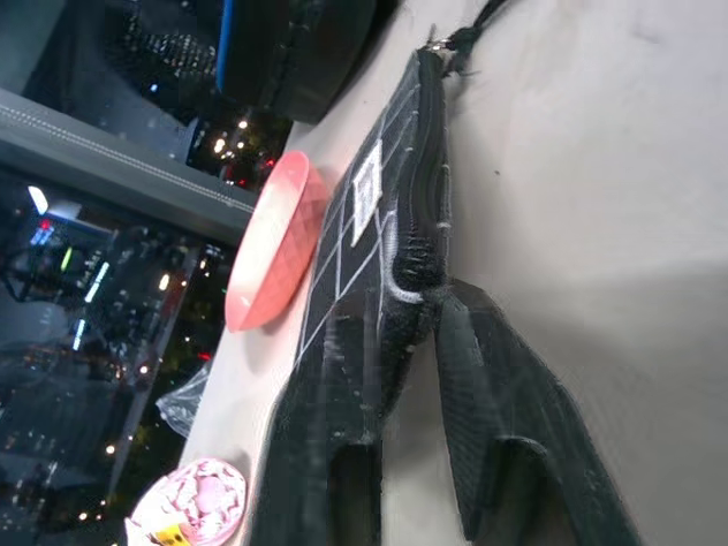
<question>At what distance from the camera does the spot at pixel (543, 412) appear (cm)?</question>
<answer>Roughly 6.4 centimeters</answer>
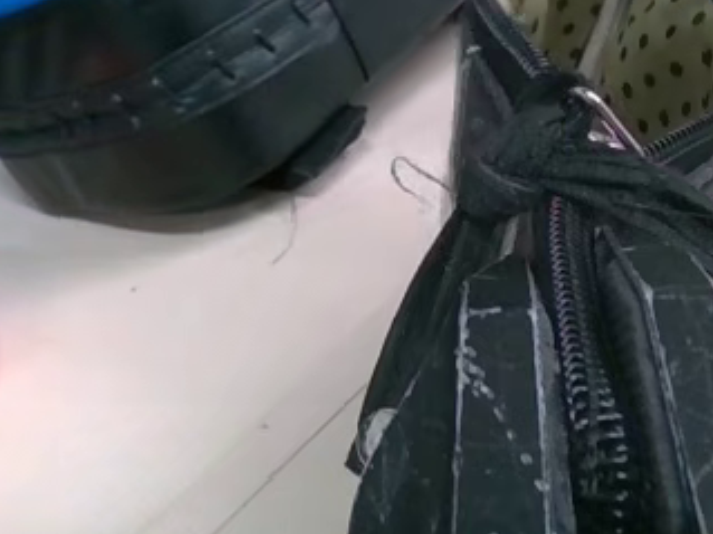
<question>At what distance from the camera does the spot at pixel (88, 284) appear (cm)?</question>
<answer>Roughly 40.1 centimeters</answer>
